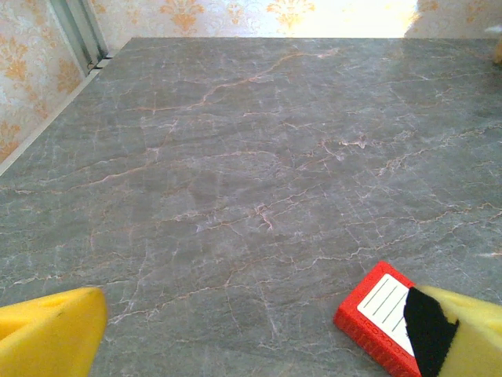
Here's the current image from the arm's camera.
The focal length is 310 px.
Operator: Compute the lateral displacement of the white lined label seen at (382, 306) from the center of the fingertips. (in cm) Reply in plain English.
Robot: Centering the tool tip on the white lined label seen at (382, 306) calls for a sideways translation of 6.3 centimetres to the right.
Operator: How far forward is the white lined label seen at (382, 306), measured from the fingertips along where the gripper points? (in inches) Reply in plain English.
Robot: Along the gripper's pointing direction, the white lined label seen at (382, 306) lies ahead of the fingertips by 1.5 inches.
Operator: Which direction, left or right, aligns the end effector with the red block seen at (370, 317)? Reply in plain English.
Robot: With the gripper as reference, the red block seen at (370, 317) sits to the right.
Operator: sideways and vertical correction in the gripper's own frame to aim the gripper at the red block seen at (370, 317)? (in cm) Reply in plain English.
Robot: The in-plane displacement from the gripper axis to the red block seen at (370, 317) amounts to 5.6 centimetres to the right and 4.5 centimetres down.
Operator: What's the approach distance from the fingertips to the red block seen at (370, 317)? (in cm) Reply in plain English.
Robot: In the pointing direction, the distance still to close between the jaws and the red block seen at (370, 317) is 3.5 centimetres.
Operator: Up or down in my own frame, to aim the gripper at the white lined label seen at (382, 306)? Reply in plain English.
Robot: In the tool frame, pointing straight at the white lined label seen at (382, 306) requires the gripper to move down.
